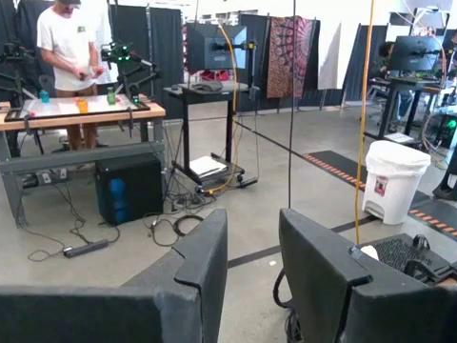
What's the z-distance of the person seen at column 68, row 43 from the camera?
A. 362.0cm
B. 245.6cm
B.
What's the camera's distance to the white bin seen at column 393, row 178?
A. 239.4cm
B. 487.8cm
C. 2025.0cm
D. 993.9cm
A.
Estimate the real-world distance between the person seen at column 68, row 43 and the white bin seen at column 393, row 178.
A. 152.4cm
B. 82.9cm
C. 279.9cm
C.
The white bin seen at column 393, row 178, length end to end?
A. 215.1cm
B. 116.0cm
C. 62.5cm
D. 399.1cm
C.
